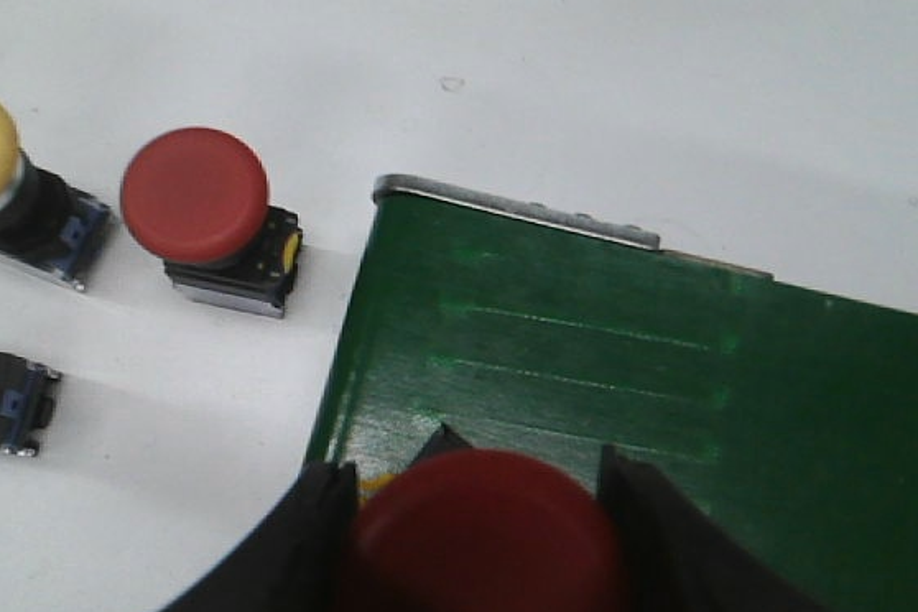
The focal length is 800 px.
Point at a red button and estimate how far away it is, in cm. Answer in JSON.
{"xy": [196, 183], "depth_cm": 21.4}
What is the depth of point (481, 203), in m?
0.222
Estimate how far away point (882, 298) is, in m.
0.299
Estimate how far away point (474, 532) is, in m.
0.102
